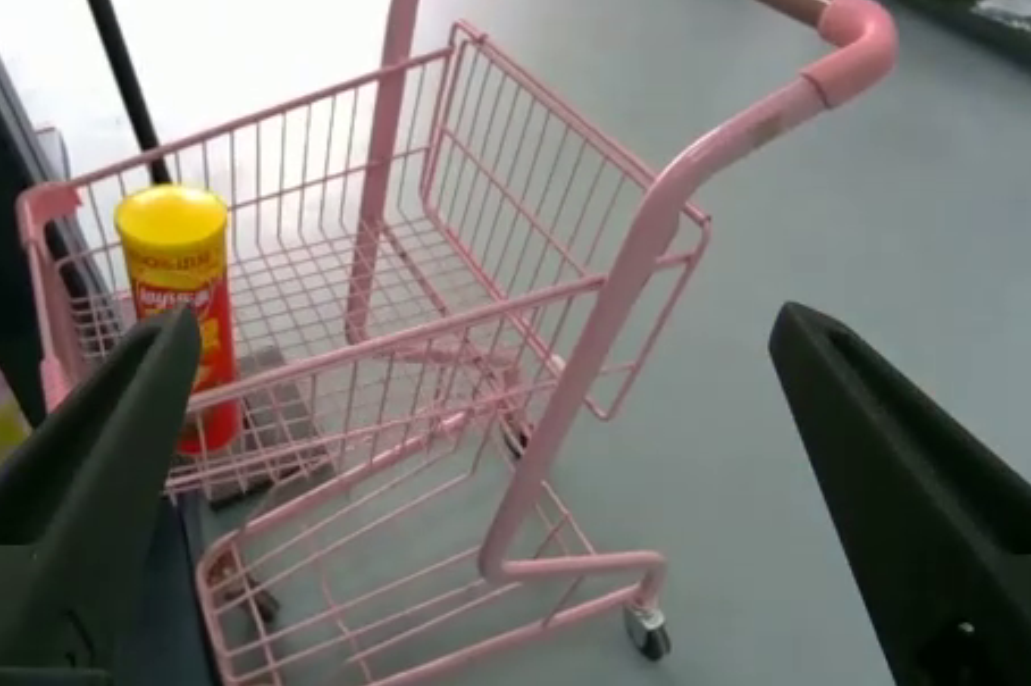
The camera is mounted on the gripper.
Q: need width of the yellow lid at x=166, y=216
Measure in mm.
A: 67 millimeters.
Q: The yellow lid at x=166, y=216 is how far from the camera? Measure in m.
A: 0.477 meters.
